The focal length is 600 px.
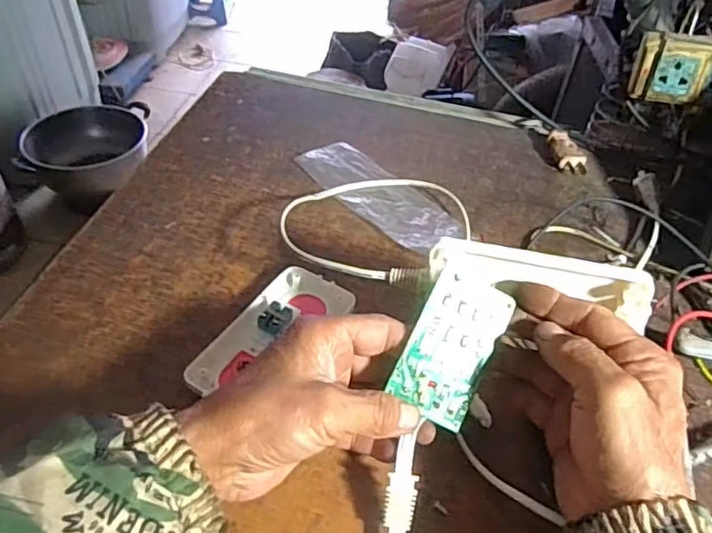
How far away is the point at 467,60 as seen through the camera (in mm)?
2004

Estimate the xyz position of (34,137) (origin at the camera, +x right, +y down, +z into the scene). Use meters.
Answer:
(-0.852, -0.343, 1.598)

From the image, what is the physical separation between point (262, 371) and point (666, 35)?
459mm

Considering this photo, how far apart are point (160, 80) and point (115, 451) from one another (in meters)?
2.131

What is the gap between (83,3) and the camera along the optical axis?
200.7 centimetres

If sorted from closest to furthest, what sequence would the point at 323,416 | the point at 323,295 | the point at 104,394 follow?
the point at 323,416 → the point at 104,394 → the point at 323,295

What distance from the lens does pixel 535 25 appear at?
1.833 metres

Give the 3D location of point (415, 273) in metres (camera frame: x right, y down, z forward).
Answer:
(0.037, 0.004, 0.374)

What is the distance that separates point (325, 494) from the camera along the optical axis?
1.165 ft

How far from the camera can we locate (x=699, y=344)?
44.7 centimetres

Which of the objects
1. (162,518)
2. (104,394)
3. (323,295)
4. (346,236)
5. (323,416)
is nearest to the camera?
(162,518)

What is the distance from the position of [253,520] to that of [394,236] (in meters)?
0.259

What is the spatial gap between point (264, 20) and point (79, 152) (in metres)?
1.321

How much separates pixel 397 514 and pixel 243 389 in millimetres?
112

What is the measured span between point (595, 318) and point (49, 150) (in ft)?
5.423

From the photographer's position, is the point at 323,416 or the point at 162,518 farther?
the point at 323,416

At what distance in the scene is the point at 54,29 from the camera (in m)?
1.633

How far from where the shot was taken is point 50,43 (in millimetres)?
1615

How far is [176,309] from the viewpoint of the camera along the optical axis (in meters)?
0.440

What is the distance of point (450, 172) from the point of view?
594mm

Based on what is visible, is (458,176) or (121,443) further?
(458,176)

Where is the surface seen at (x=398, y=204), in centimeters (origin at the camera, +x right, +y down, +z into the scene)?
(3.9, -5.6, 54.5)

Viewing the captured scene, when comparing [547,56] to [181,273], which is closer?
[181,273]
